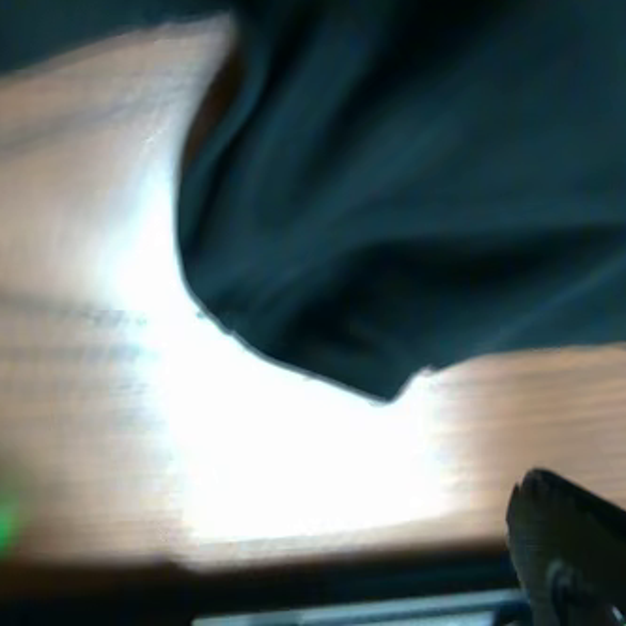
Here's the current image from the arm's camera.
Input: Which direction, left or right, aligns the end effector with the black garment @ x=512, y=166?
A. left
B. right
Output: B. right
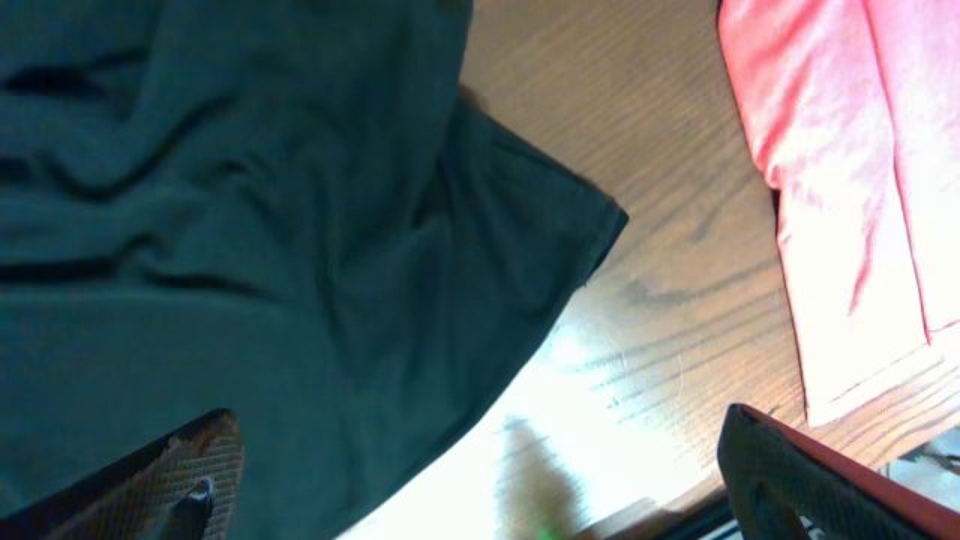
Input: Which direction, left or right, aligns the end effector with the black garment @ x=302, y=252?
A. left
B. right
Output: A. left
